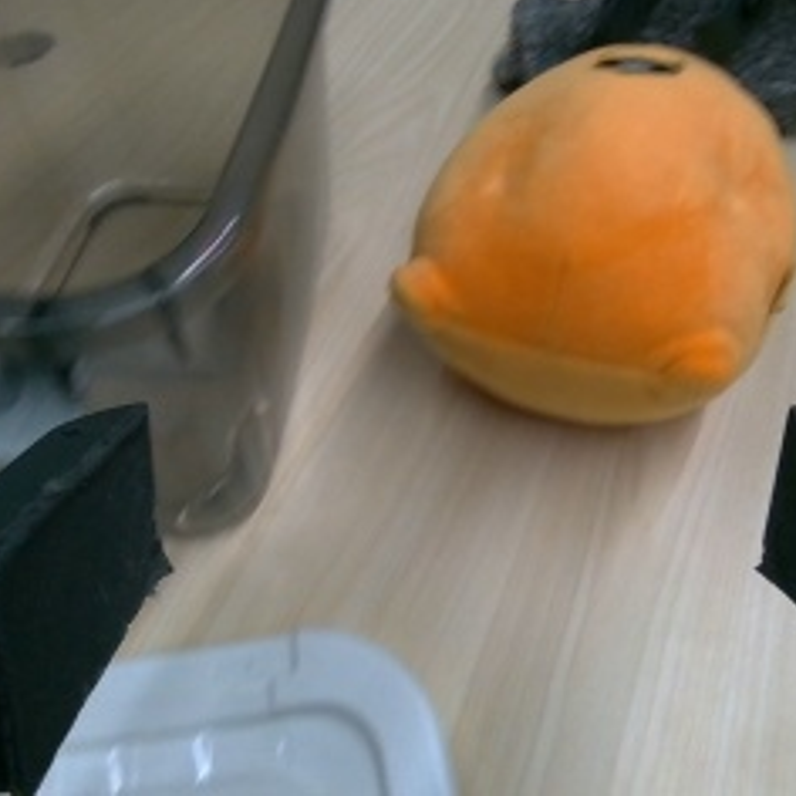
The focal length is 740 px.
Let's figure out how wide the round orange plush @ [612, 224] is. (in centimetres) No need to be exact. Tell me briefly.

11cm or so.

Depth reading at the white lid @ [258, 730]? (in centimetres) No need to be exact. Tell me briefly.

Estimated at 21cm.

